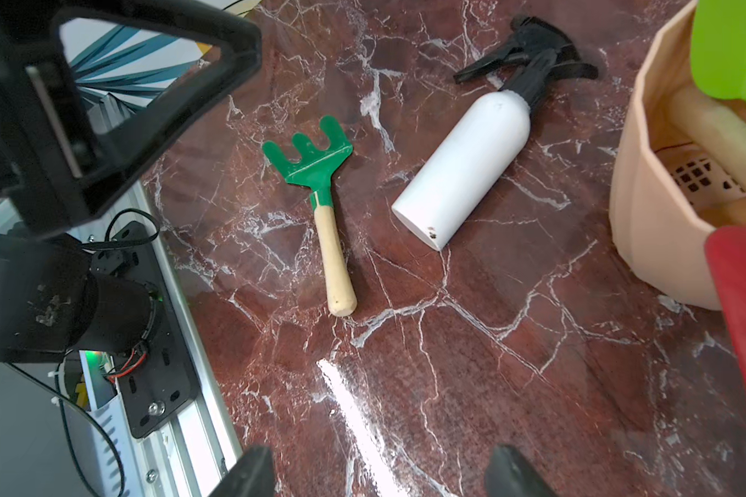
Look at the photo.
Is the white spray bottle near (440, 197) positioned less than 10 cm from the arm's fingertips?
no
